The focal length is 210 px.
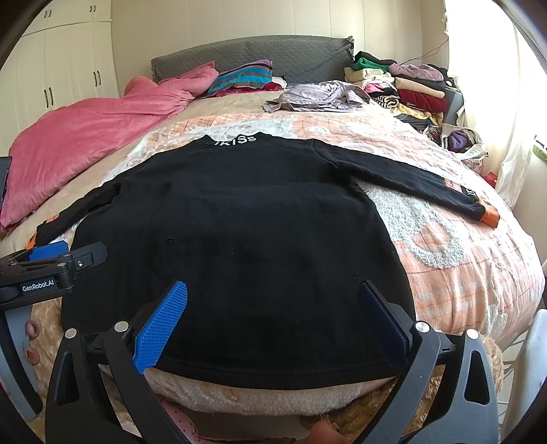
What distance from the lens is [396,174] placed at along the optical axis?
0.30 m

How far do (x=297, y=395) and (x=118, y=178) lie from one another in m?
0.49

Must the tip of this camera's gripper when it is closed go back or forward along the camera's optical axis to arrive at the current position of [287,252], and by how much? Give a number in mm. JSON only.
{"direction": "forward", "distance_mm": 69}

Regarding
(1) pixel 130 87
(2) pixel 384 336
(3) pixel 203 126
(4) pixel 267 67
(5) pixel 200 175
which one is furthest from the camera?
(4) pixel 267 67

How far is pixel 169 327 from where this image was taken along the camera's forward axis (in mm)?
83

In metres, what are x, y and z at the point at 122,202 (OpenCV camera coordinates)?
(-0.238, -0.035, 0.273)

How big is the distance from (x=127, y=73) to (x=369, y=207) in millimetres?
3132

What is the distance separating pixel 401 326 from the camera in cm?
6.4

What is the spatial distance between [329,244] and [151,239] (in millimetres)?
192

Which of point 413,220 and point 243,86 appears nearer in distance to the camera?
point 413,220

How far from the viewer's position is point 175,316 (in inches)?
3.64

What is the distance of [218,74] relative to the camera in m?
1.57

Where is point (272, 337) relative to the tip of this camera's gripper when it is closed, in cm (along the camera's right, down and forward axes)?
(0.0, 5.1, 1.7)

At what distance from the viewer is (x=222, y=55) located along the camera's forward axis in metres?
1.57

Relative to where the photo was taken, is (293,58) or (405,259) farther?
(293,58)

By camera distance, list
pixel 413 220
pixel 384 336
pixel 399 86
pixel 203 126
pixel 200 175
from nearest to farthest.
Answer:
pixel 384 336 < pixel 413 220 < pixel 200 175 < pixel 203 126 < pixel 399 86

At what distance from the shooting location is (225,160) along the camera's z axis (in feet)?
1.21

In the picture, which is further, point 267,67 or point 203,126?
point 267,67

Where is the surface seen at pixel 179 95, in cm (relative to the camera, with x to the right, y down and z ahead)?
(-62.9, -88.4, 114.2)

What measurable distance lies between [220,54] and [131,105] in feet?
4.78

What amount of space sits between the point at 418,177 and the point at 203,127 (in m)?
0.62

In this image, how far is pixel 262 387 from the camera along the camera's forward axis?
0.12m

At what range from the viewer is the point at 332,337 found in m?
0.14

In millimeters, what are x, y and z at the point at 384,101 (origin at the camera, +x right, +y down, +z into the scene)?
(881, -963, 1262)

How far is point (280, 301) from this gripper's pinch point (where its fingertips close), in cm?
4.8

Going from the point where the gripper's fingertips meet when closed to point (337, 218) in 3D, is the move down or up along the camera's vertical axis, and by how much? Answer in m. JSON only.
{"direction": "up", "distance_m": 0.043}

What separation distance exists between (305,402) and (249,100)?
4.493ft
